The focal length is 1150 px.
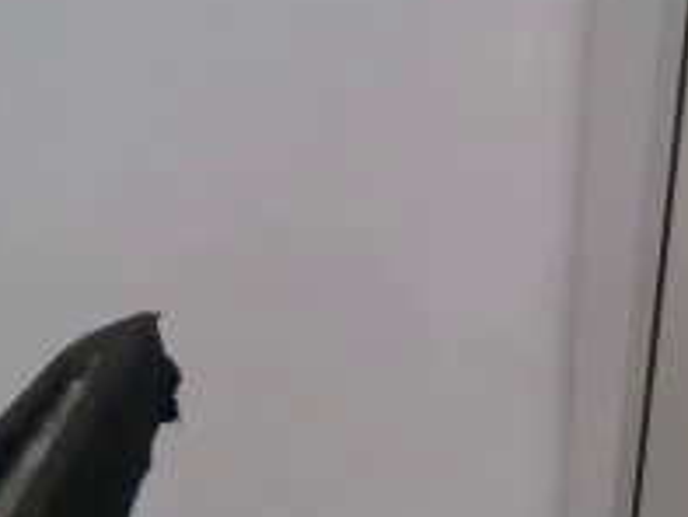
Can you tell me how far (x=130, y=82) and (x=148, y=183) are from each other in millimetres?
52

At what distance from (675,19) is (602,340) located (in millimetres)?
155

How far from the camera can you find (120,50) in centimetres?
57.3

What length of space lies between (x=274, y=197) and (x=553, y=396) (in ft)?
0.629

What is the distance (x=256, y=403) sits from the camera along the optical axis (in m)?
0.660

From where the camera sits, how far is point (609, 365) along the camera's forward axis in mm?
414

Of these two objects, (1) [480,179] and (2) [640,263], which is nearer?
(2) [640,263]

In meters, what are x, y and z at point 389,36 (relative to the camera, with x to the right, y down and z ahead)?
(0.022, -0.103, 0.554)

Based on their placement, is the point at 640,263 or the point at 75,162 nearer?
the point at 640,263

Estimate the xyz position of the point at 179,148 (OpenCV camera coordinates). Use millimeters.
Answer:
(-80, -53, 592)

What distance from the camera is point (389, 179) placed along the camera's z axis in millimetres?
587

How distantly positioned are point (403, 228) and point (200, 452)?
0.629ft

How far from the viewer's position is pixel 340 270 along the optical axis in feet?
2.016

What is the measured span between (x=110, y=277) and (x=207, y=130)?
0.103 metres

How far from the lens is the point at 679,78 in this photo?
31.8cm

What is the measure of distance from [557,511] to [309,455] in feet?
0.509

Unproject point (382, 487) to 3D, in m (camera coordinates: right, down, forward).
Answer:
(0.022, 0.139, 0.681)

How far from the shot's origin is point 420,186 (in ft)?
1.925

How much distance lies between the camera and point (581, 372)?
0.536 meters

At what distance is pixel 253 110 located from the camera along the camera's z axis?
1.902 ft
